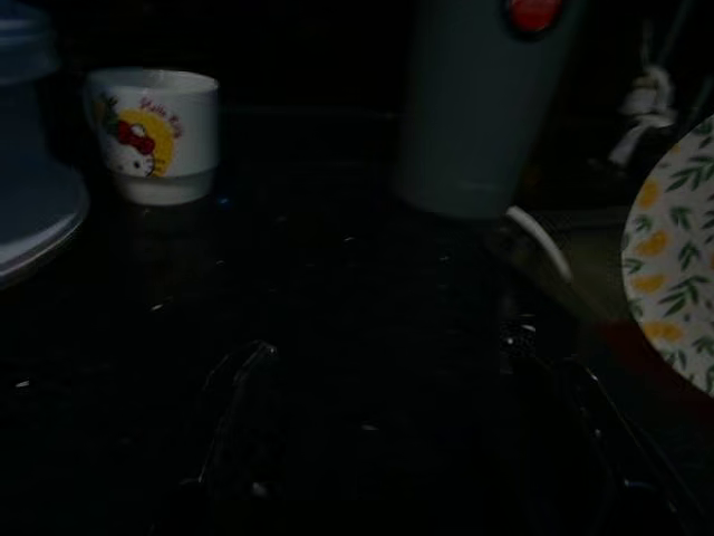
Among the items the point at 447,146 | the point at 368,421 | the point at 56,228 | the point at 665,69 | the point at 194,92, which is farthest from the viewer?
the point at 665,69

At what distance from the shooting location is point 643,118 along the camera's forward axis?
0.496 metres

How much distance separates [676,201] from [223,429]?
0.881 ft

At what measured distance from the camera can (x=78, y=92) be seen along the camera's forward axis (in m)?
0.336

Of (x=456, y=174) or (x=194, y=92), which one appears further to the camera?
(x=456, y=174)

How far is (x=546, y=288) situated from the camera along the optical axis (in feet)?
0.992

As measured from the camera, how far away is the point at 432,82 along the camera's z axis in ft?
1.106

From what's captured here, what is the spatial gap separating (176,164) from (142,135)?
2.8 centimetres

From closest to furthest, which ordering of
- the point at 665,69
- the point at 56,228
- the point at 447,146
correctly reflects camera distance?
the point at 56,228 < the point at 447,146 < the point at 665,69

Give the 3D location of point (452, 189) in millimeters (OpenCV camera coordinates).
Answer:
(73, -64, 366)

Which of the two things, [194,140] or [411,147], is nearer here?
[194,140]

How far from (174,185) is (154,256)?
71 mm

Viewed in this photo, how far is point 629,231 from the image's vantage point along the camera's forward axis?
25.9 centimetres

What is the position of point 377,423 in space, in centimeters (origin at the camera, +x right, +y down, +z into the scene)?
(0.7, 6.2, 18.6)

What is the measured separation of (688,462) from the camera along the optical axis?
0.609ft

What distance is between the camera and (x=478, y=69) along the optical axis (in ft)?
1.041

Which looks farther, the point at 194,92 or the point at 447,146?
the point at 447,146

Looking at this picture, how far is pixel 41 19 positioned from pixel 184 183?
0.122 m

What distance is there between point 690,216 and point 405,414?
189 millimetres

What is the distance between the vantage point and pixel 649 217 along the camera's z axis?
0.255 m

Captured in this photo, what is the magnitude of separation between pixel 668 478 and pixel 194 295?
0.739 feet

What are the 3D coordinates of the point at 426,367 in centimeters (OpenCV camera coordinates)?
(3.1, 4.7, 22.0)

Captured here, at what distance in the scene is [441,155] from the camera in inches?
14.02
